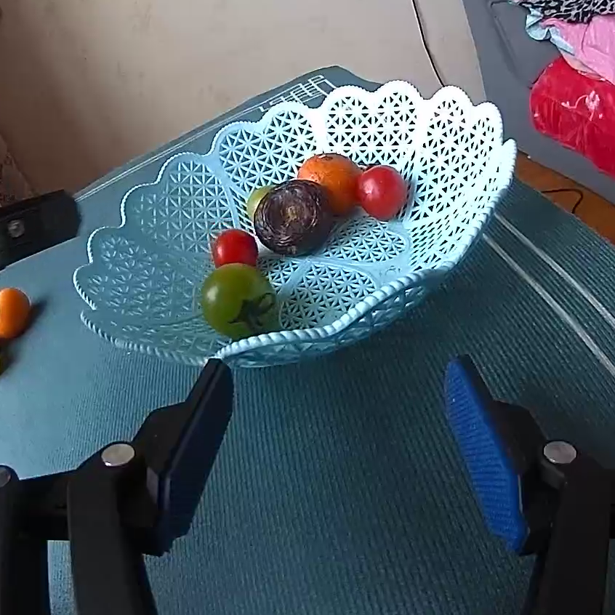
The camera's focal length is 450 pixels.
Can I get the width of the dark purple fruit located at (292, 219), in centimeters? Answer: Close to 4.1 centimeters.
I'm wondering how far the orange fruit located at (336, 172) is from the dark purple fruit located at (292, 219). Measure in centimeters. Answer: Around 3.9 centimeters, point to point.
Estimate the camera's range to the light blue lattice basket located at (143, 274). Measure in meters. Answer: Maybe 0.222 meters.
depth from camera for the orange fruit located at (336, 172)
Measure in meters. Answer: I'd say 0.246 meters.
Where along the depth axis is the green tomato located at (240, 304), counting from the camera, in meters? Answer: The depth is 0.188 meters.
